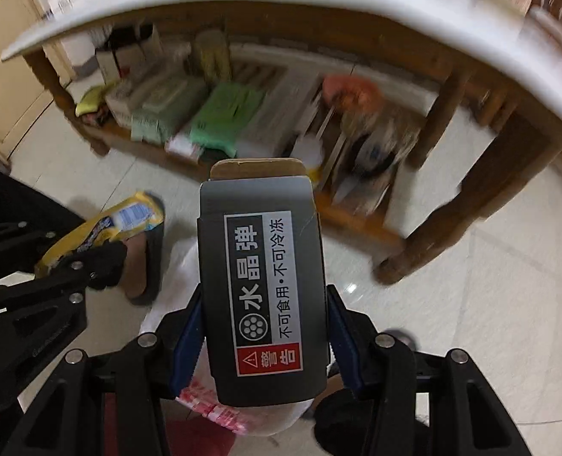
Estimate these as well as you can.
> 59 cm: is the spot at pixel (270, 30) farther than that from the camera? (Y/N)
Y
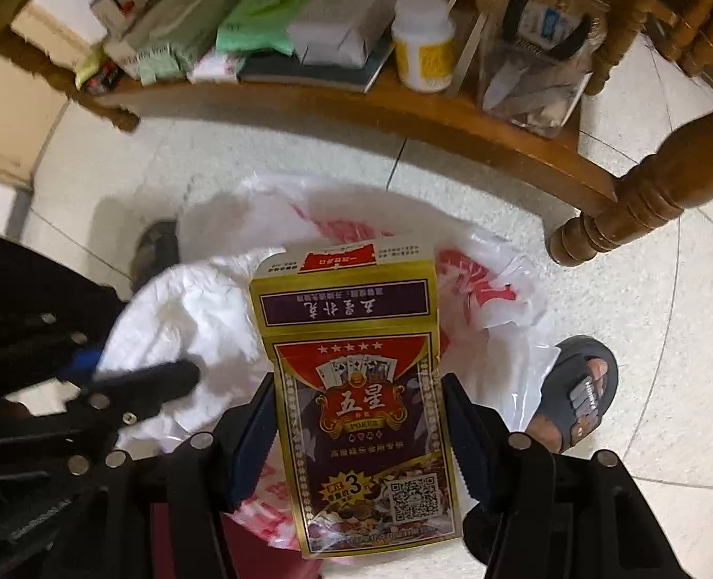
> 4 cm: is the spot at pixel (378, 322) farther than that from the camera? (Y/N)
Y
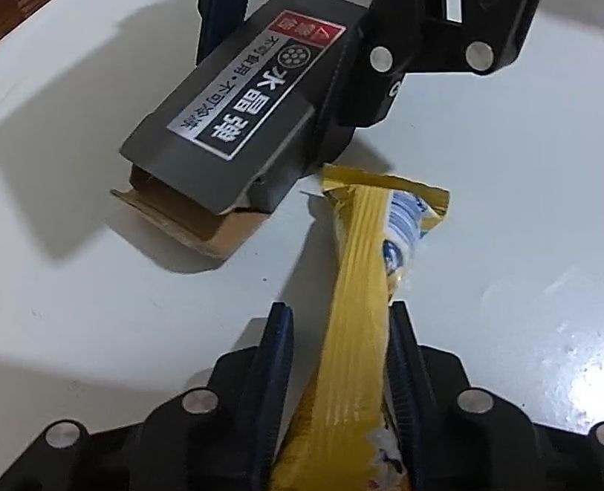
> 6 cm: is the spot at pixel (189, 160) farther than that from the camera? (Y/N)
Y
